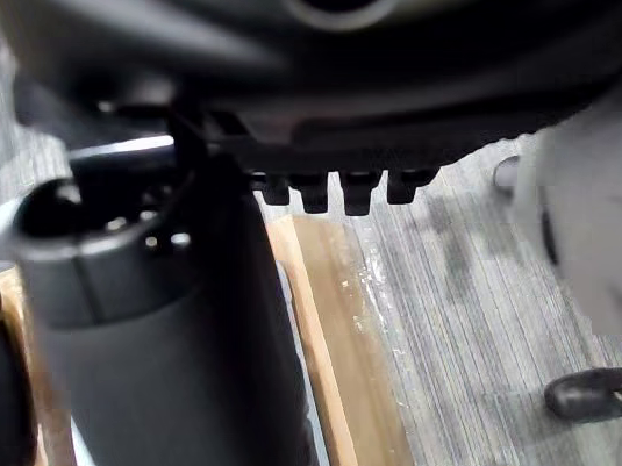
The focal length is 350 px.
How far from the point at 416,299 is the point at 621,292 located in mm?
594

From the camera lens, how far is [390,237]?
673mm

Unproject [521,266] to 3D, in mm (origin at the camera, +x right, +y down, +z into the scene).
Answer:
(347, 57, 589)

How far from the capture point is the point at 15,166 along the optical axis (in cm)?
120.2

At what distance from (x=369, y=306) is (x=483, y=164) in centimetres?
32.6

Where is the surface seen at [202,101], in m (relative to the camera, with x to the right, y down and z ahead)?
(-0.015, -0.018, 0.050)

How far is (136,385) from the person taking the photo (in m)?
0.05

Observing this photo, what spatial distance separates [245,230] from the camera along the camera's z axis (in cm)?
6.0

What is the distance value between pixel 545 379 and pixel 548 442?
107 millimetres

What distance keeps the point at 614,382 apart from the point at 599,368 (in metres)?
0.03

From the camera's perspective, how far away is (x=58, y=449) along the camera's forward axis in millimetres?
204

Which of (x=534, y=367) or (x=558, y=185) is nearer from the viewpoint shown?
(x=558, y=185)

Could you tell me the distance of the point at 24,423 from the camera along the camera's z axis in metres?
0.20

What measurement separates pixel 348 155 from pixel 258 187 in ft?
0.14

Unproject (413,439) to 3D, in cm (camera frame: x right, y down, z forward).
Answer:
(19.7, 39.9, 66.8)

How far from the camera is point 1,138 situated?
1.23m

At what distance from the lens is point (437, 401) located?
64.8cm

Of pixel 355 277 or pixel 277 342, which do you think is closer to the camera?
pixel 277 342

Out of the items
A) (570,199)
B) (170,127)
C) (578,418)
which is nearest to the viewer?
(170,127)

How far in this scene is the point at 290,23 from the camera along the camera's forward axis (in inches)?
1.63

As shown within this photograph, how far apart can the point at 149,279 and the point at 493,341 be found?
0.68 m

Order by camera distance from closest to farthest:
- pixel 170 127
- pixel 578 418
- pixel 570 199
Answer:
pixel 170 127
pixel 570 199
pixel 578 418

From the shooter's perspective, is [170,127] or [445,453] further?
[445,453]
